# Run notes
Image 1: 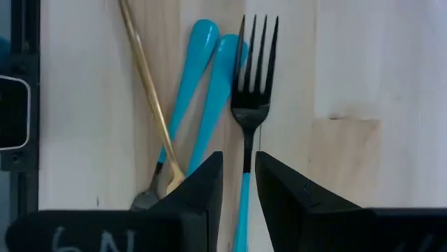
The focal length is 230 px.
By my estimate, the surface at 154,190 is 15.2 cm from the camera.
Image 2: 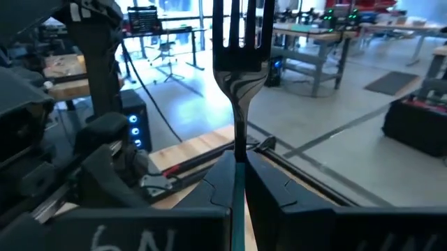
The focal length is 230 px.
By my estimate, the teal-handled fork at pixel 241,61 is 8.6 cm from the camera.
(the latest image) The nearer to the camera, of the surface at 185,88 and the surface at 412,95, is the surface at 412,95.
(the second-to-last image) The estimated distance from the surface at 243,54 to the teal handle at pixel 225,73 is 1.7 cm.
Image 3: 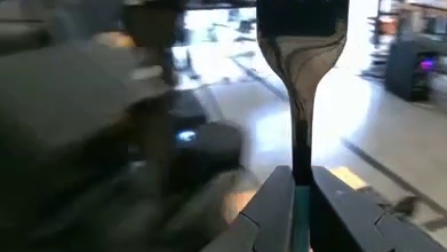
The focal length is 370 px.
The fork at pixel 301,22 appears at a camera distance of 9.0 cm.
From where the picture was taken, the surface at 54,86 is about 12.3 cm away.
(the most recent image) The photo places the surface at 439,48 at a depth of 317.5 cm.
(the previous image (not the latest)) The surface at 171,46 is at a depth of 467.1 cm.
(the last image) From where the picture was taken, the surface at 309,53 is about 9.1 cm away.
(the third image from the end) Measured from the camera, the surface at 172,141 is 15.2 cm away.
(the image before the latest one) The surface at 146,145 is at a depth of 203.0 cm.
